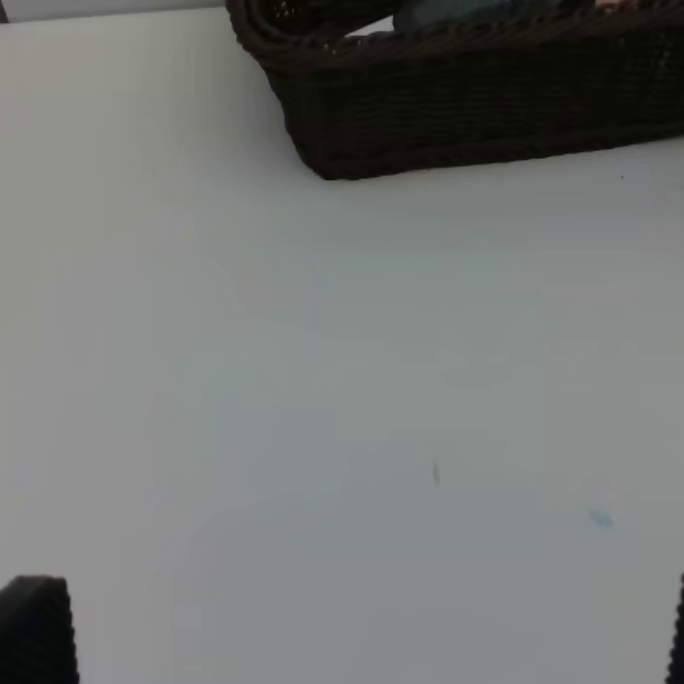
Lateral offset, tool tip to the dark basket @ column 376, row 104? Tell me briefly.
Best guess: 12 mm right.

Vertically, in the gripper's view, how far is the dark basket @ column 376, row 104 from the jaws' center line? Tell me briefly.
Go 16 mm up.

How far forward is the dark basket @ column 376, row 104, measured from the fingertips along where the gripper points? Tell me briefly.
About 359 mm.

